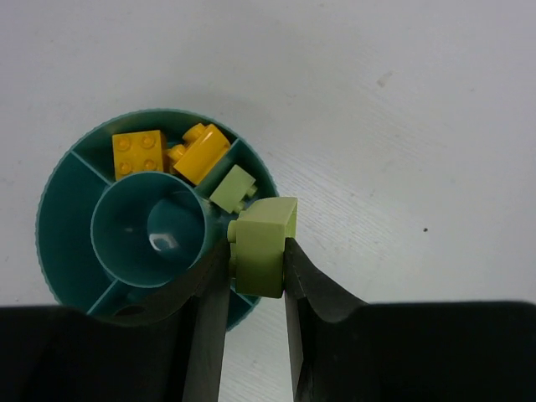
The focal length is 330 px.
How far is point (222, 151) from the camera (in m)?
0.20
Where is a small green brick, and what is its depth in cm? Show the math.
Location: (234, 189)
Endpoints: (222, 208), (248, 173)
Span in pixels = √((248 - 222)² + (208 - 173)²) = 44 px
True span ≈ 3.2 cm
Distance = focal length · true span / span in pixels = 330 · 3.2 / 44 = 24.0 cm
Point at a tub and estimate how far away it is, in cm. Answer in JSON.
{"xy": [52, 251], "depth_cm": 21.0}
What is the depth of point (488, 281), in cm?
31.0
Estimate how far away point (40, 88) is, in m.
0.30
